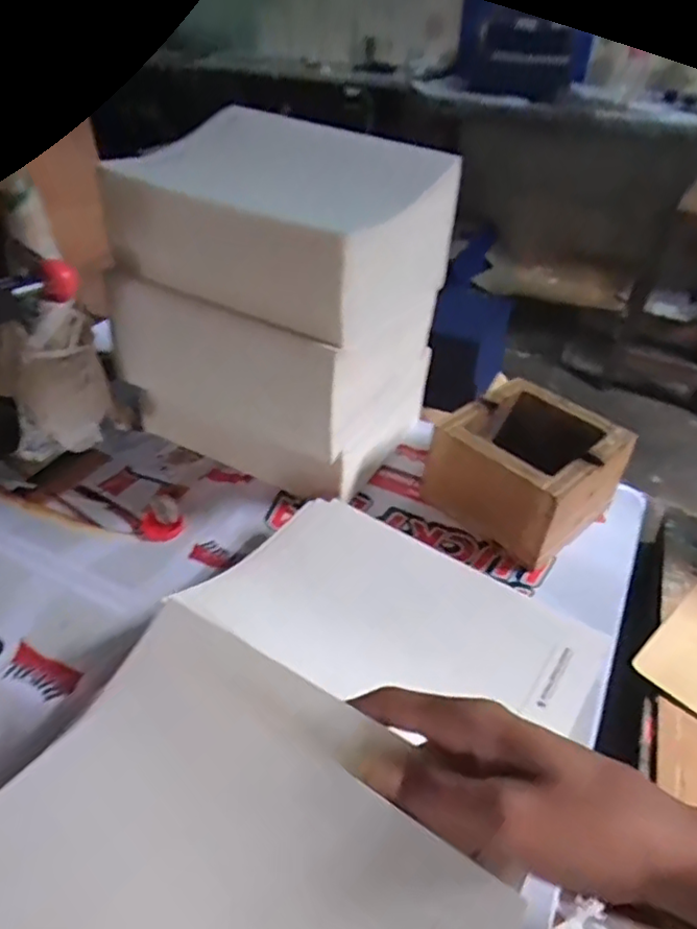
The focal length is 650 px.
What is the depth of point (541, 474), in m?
0.51
